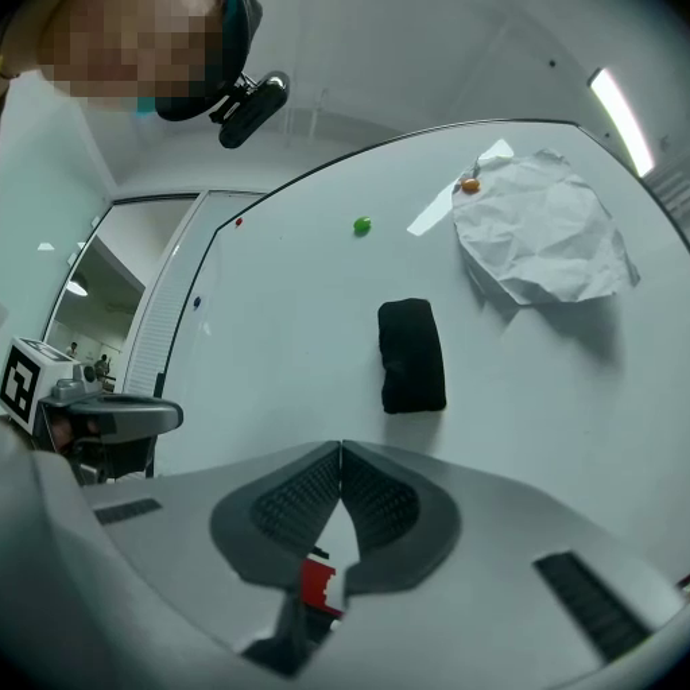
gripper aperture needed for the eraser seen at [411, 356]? I'd put it at 5.4 centimetres.
